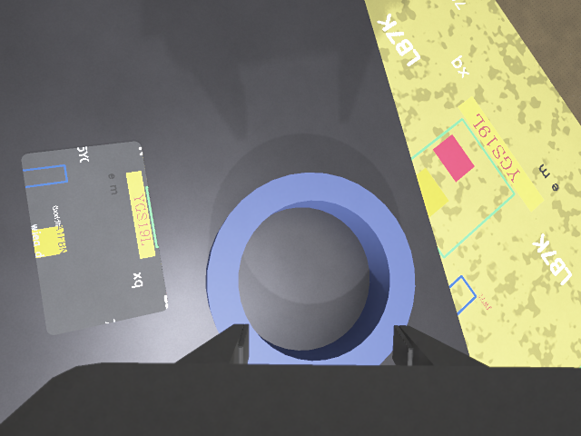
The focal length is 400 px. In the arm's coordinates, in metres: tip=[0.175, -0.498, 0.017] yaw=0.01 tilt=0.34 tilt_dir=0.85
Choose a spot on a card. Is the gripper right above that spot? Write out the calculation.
Card: at (93, 235)
Going straight down, the gripper lands at: (268, 310)
Offset right in the picture ≈ -0.086 m
Offset up in the picture ≈ 0.036 m
Picture right, in the arm's axes = (cos(yaw), sin(yaw)) = (cos(0.01), sin(0.01)) = (1.000, 0.010)
Picture up, in the arm's axes = (-sin(yaw), cos(yaw)) = (-0.010, 1.000)
Move = offset right × picture right + offset up × picture up = -0.086 × (1.000, 0.010) + 0.036 × (-0.010, 1.000) = (-0.086, 0.035) m
New position = tip + move = (0.175, -0.498) + (-0.086, 0.035) = (0.089, -0.463) m
Length of the move = √((-0.086)² + 0.035²) = 0.093 m
Lined up (within 0.02 m)? 0.093 ≥ 0.02, so no
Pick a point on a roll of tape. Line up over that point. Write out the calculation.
Roll of tape: at (375, 243)
Going straight down, the gripper lands at: (268, 310)
Offset right in the picture ≈ 0.052 m
Offset up in the picture ≈ 0.034 m
Picture right, in the arm's axes = (cos(yaw), sin(yaw)) = (cos(0.01), sin(0.01)) = (1.000, 0.010)
Picture up, in the arm's axes = (-sin(yaw), cos(yaw)) = (-0.010, 1.000)
Move = offset right × picture right + offset up × picture up = 0.052 × (1.000, 0.010) + 0.034 × (-0.010, 1.000) = (0.052, 0.035) m
New position = tip + move = (0.175, -0.498) + (0.052, 0.035) = (0.227, -0.463) m
Length of the move = √(0.052² + 0.035²) = 0.063 m
Lined up to begin with (within 0.02 m)? 0.063 ≥ 0.02, so no
